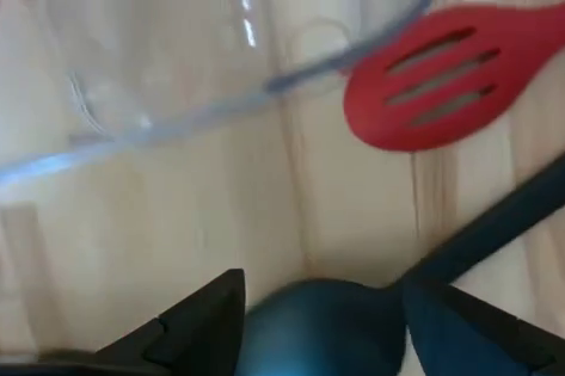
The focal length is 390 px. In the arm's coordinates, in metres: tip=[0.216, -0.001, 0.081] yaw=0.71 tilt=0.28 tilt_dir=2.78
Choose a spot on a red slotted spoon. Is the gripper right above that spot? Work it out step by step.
Red slotted spoon: pixel (443, 88)
Where the gripper would land: (334, 241)
Offset right in the image ≈ 0.047 m
Offset up in the image ≈ 0.068 m
Image right, in the arm's axes = (cos(yaw), sin(yaw)) = (cos(0.71), sin(0.71)) = (0.758, 0.652)
Image up, in the arm's axes = (-sin(yaw), cos(yaw)) = (-0.652, 0.758)
Move = offset right · image right + offset up · image up = 0.047 · (0.758, 0.652) + 0.068 · (-0.652, 0.758) = (-0.009, 0.082) m
Goal = tip + move = (0.216, -0.001) + (-0.009, 0.082) = (0.207, 0.081) m
Length of the move = √((-0.009)² + 0.082²) = 0.082 m
Lined up (within 0.02 m)? 0.082 ≥ 0.02, so no
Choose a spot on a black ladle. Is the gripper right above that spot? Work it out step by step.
Black ladle: pixel (315, 351)
Where the gripper would land: (334, 241)
Offset right in the image ≈ -0.007 m
Offset up in the image ≈ -0.048 m
Image right, in the arm's axes = (cos(yaw), sin(yaw)) = (cos(0.71), sin(0.71)) = (0.758, 0.652)
Image up, in the arm's axes = (-sin(yaw), cos(yaw)) = (-0.652, 0.758)
Move = offset right · image right + offset up · image up = -0.007 · (0.758, 0.652) + (-0.048) · (-0.652, 0.758) = (0.026, -0.041) m
Goal = tip + move = (0.216, -0.001) + (0.026, -0.041) = (0.242, -0.042) m
Length of the move = √(0.026² + (-0.041)²) = 0.049 m
Lined up (within 0.02 m)? 0.049 ≥ 0.02, so no
